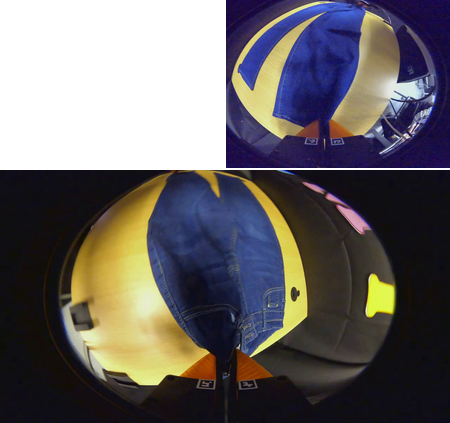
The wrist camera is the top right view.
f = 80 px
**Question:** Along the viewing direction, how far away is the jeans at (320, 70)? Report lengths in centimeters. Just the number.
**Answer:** 17.2

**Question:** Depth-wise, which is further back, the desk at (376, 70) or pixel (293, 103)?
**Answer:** desk at (376, 70)

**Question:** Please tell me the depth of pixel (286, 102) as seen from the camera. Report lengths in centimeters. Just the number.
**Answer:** 15.6

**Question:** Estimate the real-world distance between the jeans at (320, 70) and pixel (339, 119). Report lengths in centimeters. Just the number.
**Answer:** 17.5

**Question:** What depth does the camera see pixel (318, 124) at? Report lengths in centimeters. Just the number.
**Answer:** 11.4

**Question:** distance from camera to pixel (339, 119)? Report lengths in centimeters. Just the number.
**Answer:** 21.0

